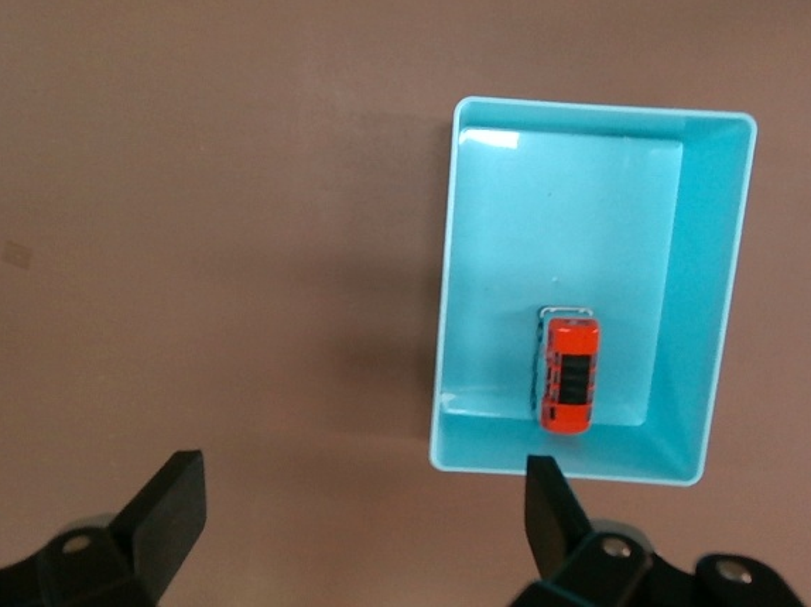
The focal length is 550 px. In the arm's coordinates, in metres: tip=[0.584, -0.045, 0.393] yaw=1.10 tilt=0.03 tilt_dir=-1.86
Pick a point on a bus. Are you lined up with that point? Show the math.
Bus: at (570, 374)
Going straight down, the gripper lands at: (403, 281)
Gap right in the image ≈ 0.156 m
Gap up in the image ≈ -0.081 m
Image right, in the arm's axes = (cos(yaw), sin(yaw)) = (cos(1.10), sin(1.10)) = (0.454, 0.891)
Image up, in the arm's axes = (-sin(yaw), cos(yaw)) = (-0.891, 0.454)
Move = gap right × image right + gap up × image up = 0.156 × (0.454, 0.891) + (-0.081) × (-0.891, 0.454) = (0.143, 0.102) m
Goal = tip + move = (0.584, -0.045) + (0.143, 0.102) = (0.727, 0.057) m
Length of the move = √(0.143² + 0.102²) = 0.176 m
Lined up (within 0.02 m)? 0.176 ≥ 0.02, so no
